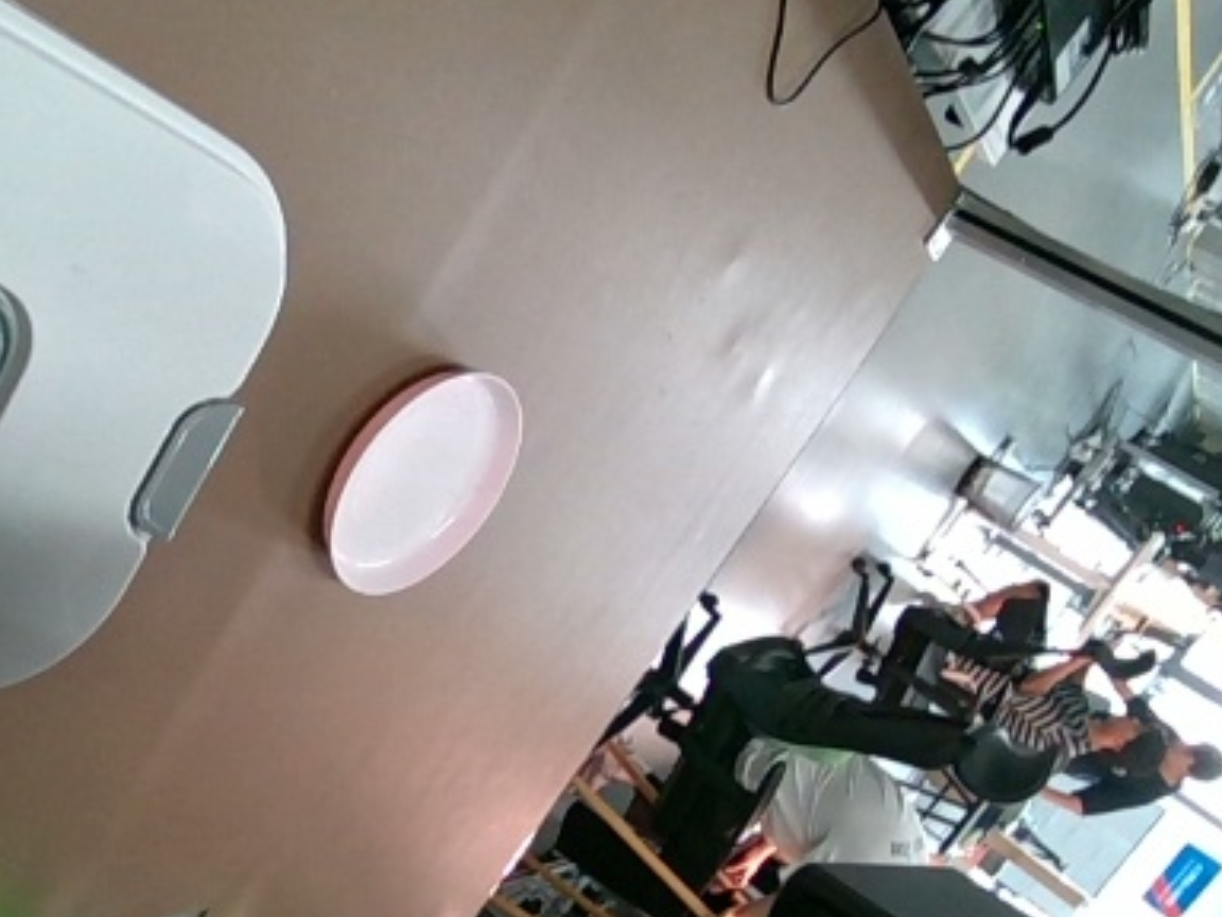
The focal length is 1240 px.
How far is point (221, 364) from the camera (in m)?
0.483
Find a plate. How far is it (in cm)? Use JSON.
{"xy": [421, 476], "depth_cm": 90.4}
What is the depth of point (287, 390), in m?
0.761
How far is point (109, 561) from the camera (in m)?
0.506
